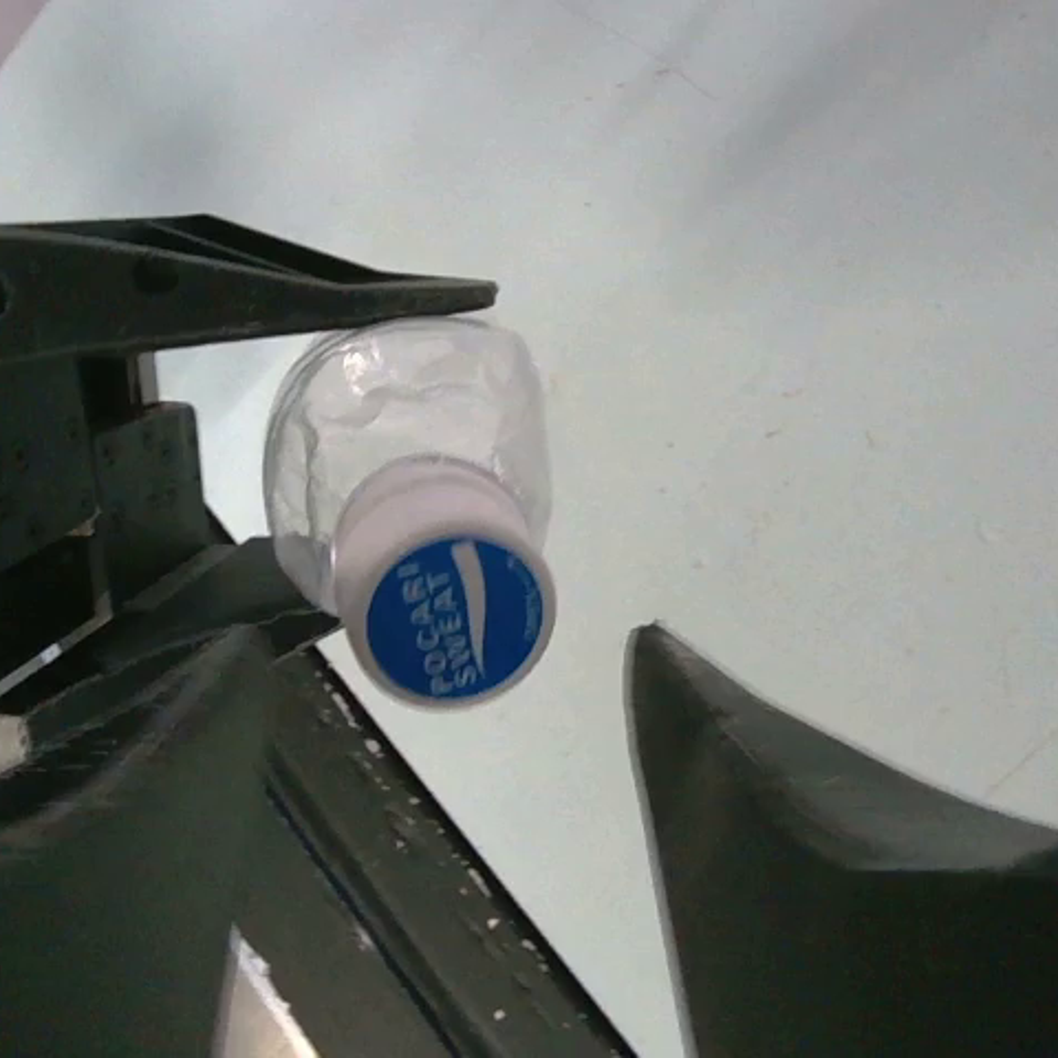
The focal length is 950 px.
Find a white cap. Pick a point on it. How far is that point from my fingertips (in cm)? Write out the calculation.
Where the fingertips would meet: pixel (446, 644), depth ≈ 14.9 cm
White cap: pixel (439, 567), depth ≈ 12.8 cm
Ahead = object depth - fingertip depth = 12.8 - 14.9 = -2.1 cm
Right of the fingertips ≈ -0.1 cm
Down from the fingertips ≈ -1.3 cm
Straight-line distance = √(ahead² + right² + down²) = √((-2.1)² + (-0.1)² + (-1.3)²) = 2.5 cm
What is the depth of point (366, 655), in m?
0.131
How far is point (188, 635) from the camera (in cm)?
19.5
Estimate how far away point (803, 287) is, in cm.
39.4
